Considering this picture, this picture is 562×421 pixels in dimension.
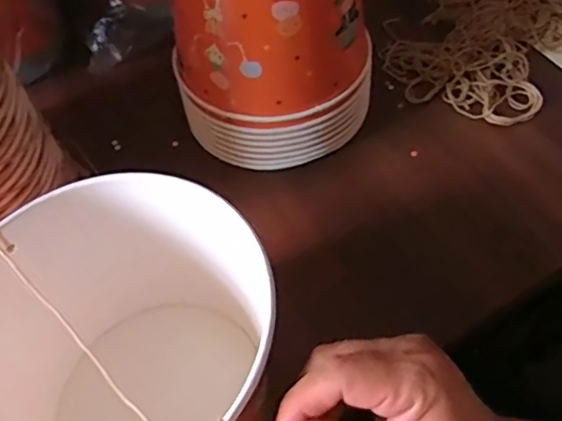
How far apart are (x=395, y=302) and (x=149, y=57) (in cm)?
34.7

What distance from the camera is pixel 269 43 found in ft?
1.324

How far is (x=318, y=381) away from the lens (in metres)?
0.263

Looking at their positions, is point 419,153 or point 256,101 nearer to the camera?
point 256,101

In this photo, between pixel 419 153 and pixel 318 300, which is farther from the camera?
pixel 419 153

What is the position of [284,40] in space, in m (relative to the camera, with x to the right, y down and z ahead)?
(0.004, -0.117, 0.400)

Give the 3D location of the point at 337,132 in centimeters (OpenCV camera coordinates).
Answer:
(4.8, -6.4, 48.1)

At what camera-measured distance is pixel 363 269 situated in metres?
0.452

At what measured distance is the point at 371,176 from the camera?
48.6 cm

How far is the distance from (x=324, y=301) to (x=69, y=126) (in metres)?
0.288

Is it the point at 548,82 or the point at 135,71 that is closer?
the point at 548,82

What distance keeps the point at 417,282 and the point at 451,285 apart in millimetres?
27

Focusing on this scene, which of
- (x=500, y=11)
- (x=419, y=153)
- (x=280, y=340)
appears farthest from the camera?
(x=500, y=11)

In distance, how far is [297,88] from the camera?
0.439m

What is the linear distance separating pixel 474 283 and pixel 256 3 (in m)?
0.261

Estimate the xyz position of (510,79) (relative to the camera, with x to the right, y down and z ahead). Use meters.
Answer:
(0.220, -0.125, 0.538)

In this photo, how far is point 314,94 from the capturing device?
447 millimetres

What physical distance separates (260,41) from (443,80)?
218 mm

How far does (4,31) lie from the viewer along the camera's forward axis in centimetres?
53.0

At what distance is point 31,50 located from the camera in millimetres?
552

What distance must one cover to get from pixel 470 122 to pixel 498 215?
3.99 inches

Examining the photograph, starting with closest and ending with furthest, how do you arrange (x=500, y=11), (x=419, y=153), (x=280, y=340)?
(x=280, y=340) → (x=419, y=153) → (x=500, y=11)

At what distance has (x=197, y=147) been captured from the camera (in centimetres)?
52.1
